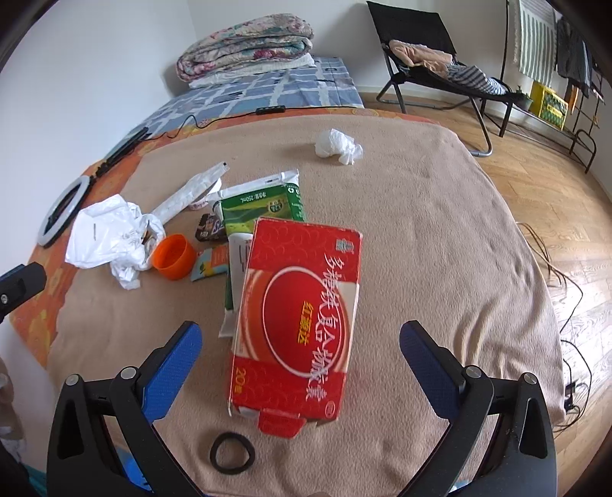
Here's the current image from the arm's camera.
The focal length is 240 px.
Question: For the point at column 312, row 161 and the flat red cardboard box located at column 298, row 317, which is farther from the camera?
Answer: the point at column 312, row 161

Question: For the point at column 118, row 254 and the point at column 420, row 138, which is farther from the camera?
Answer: the point at column 420, row 138

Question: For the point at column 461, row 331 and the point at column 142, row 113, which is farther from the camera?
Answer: the point at column 142, row 113

